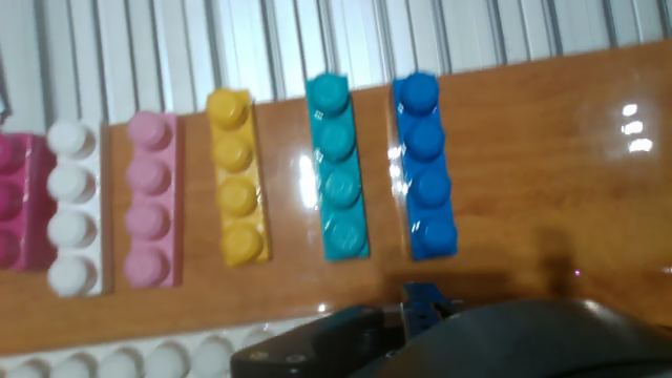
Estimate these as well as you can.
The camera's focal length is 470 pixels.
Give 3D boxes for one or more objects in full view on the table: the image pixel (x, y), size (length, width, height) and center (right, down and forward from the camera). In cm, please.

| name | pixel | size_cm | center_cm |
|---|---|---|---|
| blue toy brick | [433, 228] | [12.5, 3.0, 5.5] | [6.2, -1.3, 34.4] |
| light pink toy brick | [153, 221] | [12.3, 3.3, 3.9] | [-13.1, 0.8, 35.2] |
| yellow toy brick | [239, 198] | [12.3, 3.2, 4.0] | [-7.1, -0.7, 35.2] |
| white toy brick | [80, 184] | [12.3, 3.1, 4.0] | [-18.3, 1.5, 35.1] |

